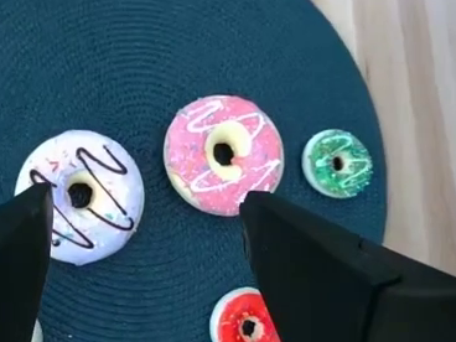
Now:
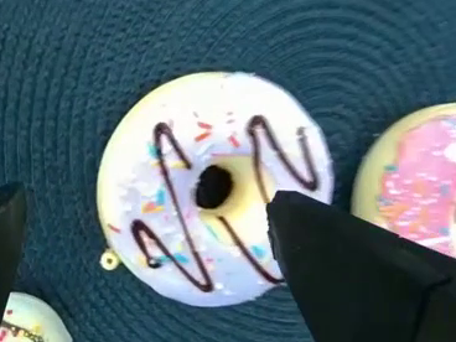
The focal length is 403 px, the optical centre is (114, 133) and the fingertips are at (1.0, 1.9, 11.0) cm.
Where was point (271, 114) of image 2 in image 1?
[85, 144]
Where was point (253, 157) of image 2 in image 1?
[87, 169]
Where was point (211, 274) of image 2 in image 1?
[88, 237]
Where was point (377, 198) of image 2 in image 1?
[168, 165]
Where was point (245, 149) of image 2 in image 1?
[80, 166]
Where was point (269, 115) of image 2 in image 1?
[84, 145]
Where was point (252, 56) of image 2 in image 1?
[80, 120]
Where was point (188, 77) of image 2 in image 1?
[41, 143]
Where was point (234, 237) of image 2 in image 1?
[94, 213]
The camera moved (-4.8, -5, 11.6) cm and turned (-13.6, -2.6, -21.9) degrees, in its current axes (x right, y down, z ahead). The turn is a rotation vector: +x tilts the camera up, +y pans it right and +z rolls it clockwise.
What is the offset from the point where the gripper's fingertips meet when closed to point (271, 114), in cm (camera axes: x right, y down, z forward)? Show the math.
In image 1: (85, 144)
Lens distortion: small
Without the rotation = (85, 144) rotated by (13.6, 2.6, 21.9) degrees = (119, 41)
Disparity in x = 119 − 271 = -152 px
Pixels from centre = 119 − 114 = 5 px
Depth = (focal length × move right − pixels from centre × move ahead) ÷ disparity = (403 × (-4.8) − 5 × 11.6) ÷ (-152) = (-1934.4 − 58) ÷ (-152) = -1992.4 ÷ (-152) = 13.1 cm
Right of the camera = (x − centre x) × depth ÷ focal length = (271 − 114) × 13.1 ÷ 403 = 5.1 cm
Down from the camera = (y − centre y) × depth ÷ focal length = (114 − 133) × 13.1 ÷ 403 = -0.6 cm
From the fingertips = (right, down, depth) − fingertips = (5.1, -0.6, 13.1) − (1.0, 1.9, 11.0) = (4.1, -2.5, 2.1) cm
Would the fingertips close on that exact spot? no
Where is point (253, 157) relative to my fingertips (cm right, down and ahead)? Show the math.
In image 1: (87, 169)
Lens distortion: small
Without the rotation = (87, 169) rotated by (13.6, 2.6, 21.9) degrees = (111, 66)
Disparity in x = 111 − 253 = -142 px
Pixels from centre = 111 − 114 = -3 px
Depth = (focal length × move right − pixels from centre × move ahead) ÷ disparity = (403 × (-4.8) − (-3) × 11.6) ÷ (-142) = (-1934.4 − (-34.8)) ÷ (-142) = -1899.6 ÷ (-142) = 13.4 cm
Right of the camera = (x − centre x) × depth ÷ focal length = (253 − 114) × 13.4 ÷ 403 = 4.6 cm
Down from the camera = (y − centre y) × depth ÷ focal length = (157 − 133) × 13.4 ÷ 403 = 0.8 cm
From the fingertips = (right, down, depth) − fingertips = (4.6, 0.8, 13.4) − (1.0, 1.9, 11.0) = (3.6, -1.1, 2.4) cm
Would the fingertips close on that exact spot? no
